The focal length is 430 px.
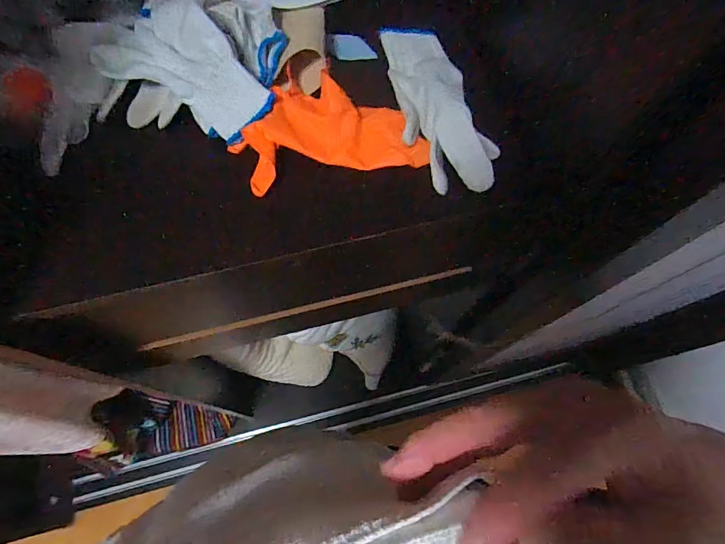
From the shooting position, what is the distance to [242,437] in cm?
107.2

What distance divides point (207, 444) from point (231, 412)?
0.092m

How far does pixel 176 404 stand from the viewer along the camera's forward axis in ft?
3.307

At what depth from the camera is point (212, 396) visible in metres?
1.048

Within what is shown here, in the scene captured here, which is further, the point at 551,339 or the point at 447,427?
the point at 551,339

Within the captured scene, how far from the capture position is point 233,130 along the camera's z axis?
382 millimetres

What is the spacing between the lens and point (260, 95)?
1.230ft

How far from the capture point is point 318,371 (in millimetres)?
1127

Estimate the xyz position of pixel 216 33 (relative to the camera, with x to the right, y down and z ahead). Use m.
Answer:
(-0.123, -0.202, 0.363)

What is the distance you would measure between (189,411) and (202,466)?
14.0 centimetres

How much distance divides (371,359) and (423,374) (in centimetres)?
13.7

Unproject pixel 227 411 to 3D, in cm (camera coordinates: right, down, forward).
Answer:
(-33.5, 34.6, 106.7)

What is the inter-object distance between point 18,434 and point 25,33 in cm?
41.8

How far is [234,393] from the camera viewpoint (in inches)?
42.10

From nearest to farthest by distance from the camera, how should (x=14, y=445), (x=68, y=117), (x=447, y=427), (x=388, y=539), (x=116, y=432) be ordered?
(x=388, y=539) → (x=447, y=427) → (x=68, y=117) → (x=14, y=445) → (x=116, y=432)

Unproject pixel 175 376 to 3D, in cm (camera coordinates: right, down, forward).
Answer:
(-43.5, 24.5, 100.2)

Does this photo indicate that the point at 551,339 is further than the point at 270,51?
Yes

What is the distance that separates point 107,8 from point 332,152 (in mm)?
233

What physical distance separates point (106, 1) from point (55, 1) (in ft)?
0.126

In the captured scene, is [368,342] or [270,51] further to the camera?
[368,342]

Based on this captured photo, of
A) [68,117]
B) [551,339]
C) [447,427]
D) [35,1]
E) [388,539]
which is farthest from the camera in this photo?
[551,339]

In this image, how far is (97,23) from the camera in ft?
1.249

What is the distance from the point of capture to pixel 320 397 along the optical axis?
1.137 m
